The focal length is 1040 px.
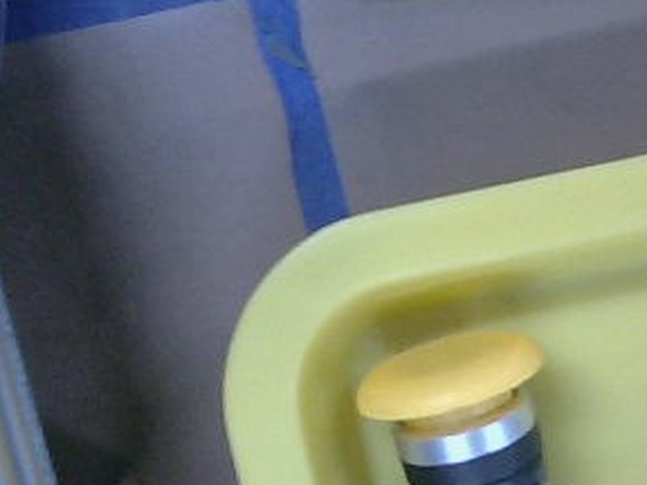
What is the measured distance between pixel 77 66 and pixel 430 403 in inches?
4.05

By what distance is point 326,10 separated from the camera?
22.5 centimetres

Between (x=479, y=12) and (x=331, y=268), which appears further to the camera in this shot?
(x=479, y=12)

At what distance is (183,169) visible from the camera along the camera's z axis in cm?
22.8

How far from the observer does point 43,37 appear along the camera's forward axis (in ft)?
0.75

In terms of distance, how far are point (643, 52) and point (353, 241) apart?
3.11 inches

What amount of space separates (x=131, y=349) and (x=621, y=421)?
0.11m

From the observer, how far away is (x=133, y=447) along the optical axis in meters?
0.23

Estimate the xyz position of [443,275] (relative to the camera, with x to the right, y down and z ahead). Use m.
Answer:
(0.023, 0.006, 0.200)

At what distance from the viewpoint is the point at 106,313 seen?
0.758ft

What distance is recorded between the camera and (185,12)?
22.6 cm

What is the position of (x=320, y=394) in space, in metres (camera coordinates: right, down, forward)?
(-0.001, 0.031, 0.212)

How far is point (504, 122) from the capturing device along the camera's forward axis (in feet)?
0.74

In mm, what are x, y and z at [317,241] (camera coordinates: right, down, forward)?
(-1, 0, 199)

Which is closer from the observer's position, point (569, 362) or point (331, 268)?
point (331, 268)

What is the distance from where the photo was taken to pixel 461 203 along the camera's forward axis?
7.77 inches

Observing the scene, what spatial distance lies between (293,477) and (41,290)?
0.232ft

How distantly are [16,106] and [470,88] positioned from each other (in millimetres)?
96

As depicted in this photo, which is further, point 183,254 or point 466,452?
point 183,254

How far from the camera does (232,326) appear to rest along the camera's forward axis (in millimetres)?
230
